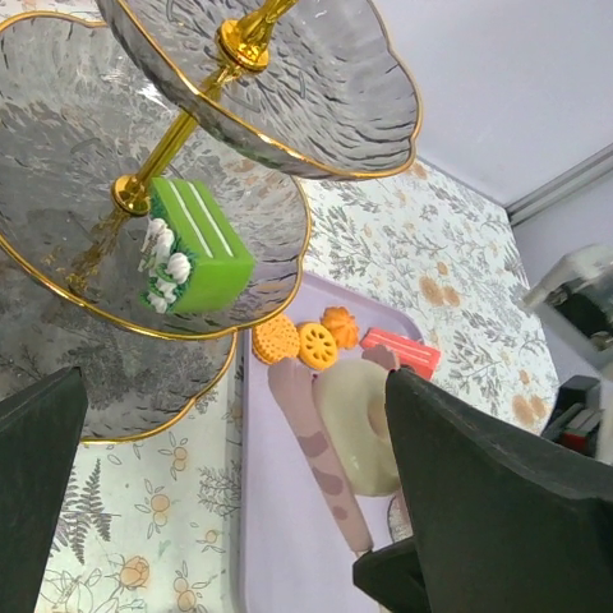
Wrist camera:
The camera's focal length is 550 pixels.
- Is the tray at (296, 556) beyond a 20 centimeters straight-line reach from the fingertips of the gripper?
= Yes.
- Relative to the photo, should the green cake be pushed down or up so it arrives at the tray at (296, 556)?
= down
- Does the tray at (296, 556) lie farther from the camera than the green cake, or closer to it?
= farther
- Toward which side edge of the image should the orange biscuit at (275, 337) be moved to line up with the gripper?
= left
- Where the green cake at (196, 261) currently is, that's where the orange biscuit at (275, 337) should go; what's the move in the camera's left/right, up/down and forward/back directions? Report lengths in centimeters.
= left: 4.6, then up: 4.3, then back: 22.0
